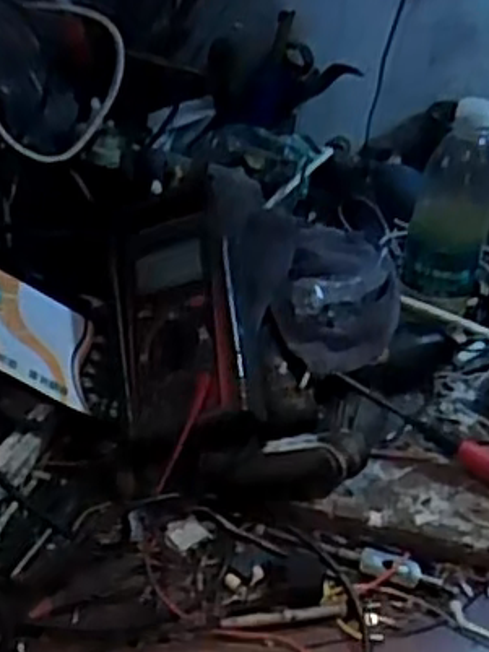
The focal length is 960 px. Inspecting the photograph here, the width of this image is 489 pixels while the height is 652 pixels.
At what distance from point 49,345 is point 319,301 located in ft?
0.71

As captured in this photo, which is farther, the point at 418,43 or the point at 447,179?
the point at 418,43

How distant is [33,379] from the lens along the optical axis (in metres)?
0.72

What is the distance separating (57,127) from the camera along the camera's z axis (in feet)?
3.02

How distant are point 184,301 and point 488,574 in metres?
0.31

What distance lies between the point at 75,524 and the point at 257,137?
48.1cm

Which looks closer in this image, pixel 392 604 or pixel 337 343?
pixel 392 604

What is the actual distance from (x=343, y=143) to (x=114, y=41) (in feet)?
1.10

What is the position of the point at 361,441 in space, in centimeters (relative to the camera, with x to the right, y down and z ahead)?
(8.5, 8.5, 70.7)

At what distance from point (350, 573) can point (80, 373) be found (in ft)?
0.84

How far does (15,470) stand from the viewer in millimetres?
711

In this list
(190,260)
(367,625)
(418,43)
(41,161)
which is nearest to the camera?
(367,625)

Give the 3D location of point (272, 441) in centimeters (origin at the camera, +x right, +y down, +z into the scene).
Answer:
(2.0, 8.5, 70.2)

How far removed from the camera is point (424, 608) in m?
0.69

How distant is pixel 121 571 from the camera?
670 mm

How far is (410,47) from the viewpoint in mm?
1020

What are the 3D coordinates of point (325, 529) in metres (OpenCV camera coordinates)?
(0.060, 0.153, 0.715)

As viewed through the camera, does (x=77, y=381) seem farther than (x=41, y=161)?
No

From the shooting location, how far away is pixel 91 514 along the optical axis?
2.334ft

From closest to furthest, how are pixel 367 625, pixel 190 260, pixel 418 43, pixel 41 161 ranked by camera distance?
pixel 367 625 → pixel 190 260 → pixel 41 161 → pixel 418 43

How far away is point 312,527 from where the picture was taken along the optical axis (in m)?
0.72

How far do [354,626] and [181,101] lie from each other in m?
0.56

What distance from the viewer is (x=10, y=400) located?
0.73 metres
